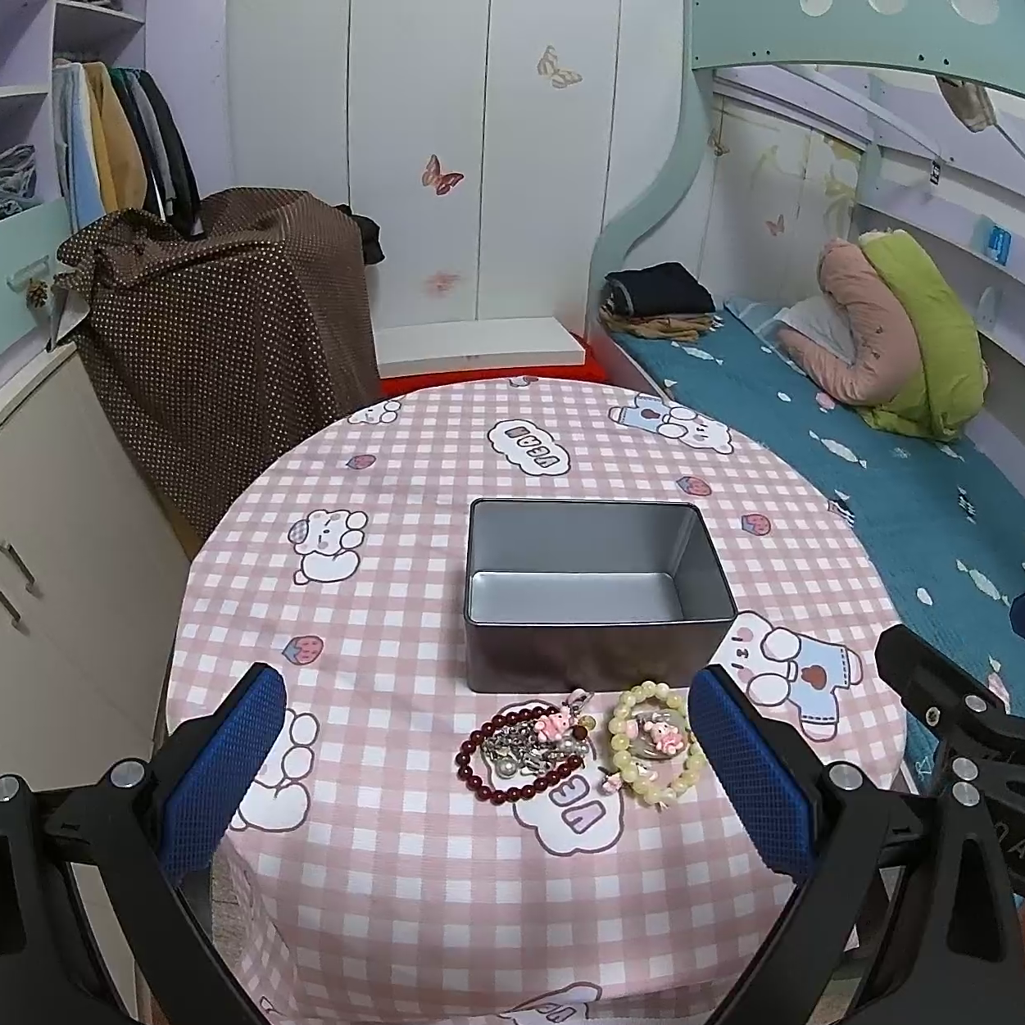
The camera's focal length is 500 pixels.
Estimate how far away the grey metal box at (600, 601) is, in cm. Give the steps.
Actual size ≈ 11.4 cm
Edge pixels: (600, 501), (600, 690)
Apparent size = 690 - 501 = 189 px
Depth = focal length × actual size / apparent size = 500 × 11.4 / 189 = 30.2 cm
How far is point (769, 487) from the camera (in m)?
0.426
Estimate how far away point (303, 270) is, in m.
0.746
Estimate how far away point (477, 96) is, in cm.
104.8
